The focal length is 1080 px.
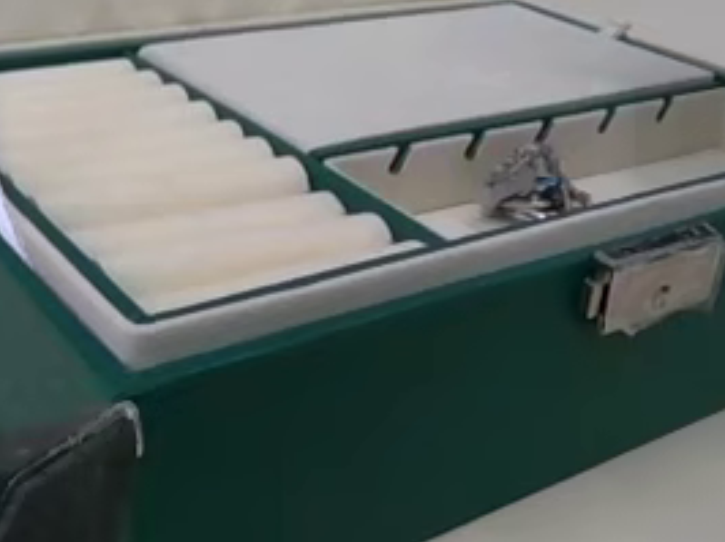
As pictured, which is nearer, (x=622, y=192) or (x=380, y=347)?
(x=380, y=347)

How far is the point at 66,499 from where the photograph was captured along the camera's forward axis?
82mm

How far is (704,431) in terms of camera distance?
9.90 inches

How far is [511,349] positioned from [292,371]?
49mm

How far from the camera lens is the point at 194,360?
0.168 metres

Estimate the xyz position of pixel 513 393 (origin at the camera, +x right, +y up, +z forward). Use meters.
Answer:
(0.030, -0.024, 0.210)

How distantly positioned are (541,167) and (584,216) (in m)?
0.061

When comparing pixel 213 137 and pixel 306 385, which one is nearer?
pixel 306 385

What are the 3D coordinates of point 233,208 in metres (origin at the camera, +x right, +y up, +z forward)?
(-0.026, 0.012, 0.219)

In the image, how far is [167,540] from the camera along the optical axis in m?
0.173

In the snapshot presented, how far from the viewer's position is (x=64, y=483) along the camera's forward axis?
8.2 centimetres

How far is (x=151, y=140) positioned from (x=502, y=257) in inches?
3.73

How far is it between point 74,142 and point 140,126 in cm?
1.8

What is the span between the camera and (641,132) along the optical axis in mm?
300

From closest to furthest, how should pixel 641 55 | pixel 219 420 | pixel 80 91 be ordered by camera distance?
1. pixel 219 420
2. pixel 80 91
3. pixel 641 55

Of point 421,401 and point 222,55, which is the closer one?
point 421,401

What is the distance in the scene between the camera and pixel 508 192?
266 millimetres

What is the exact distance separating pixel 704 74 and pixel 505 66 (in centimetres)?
5.9

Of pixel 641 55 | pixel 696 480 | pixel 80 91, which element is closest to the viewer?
pixel 696 480

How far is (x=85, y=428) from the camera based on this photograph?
0.293 feet

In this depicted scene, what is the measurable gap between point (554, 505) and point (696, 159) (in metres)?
0.137

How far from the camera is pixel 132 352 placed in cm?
16.3

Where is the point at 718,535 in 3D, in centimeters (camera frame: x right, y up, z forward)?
(7.3, -5.5, 21.5)
